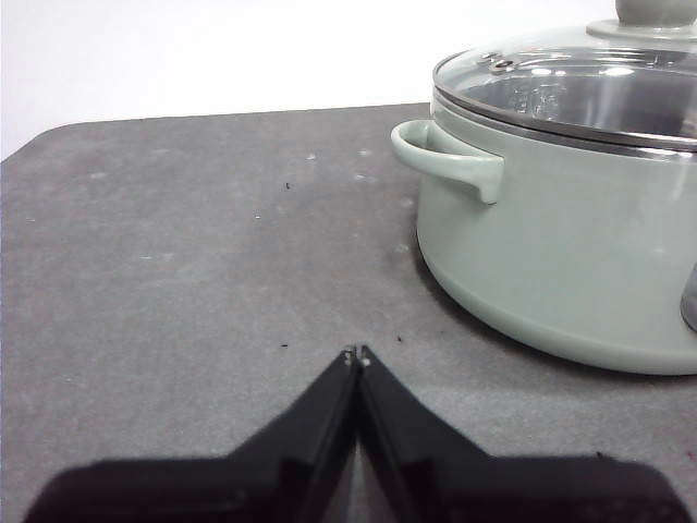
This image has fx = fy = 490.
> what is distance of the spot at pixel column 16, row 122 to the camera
68.7 cm
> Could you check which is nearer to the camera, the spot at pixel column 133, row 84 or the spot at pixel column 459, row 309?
The spot at pixel column 459, row 309
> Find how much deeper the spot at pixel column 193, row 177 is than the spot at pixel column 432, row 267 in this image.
20.7 cm
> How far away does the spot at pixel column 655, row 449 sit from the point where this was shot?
24.0 cm
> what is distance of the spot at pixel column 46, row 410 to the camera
26.9 cm
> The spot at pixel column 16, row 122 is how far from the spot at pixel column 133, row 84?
17.0 cm
